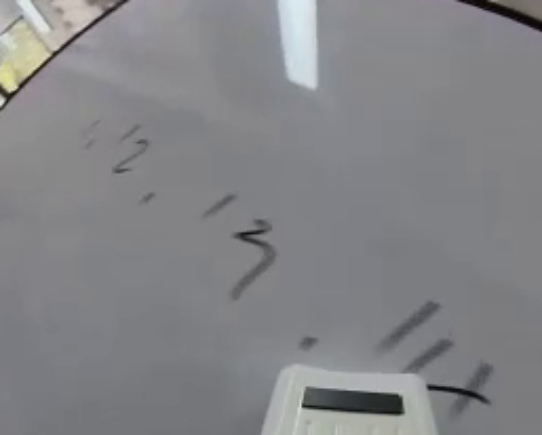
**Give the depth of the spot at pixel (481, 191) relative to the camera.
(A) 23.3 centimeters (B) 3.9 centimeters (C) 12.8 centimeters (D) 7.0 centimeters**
(C)

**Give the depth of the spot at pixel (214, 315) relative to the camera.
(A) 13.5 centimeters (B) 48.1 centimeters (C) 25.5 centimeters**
(A)

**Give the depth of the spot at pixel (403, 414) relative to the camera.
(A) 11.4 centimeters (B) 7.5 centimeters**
(B)

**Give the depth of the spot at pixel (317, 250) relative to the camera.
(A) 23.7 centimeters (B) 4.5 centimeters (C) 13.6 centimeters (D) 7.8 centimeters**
(C)

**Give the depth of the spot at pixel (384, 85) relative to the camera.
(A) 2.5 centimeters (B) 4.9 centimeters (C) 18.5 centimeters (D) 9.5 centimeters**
(C)

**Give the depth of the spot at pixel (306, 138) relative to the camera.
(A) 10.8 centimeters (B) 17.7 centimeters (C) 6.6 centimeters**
(B)

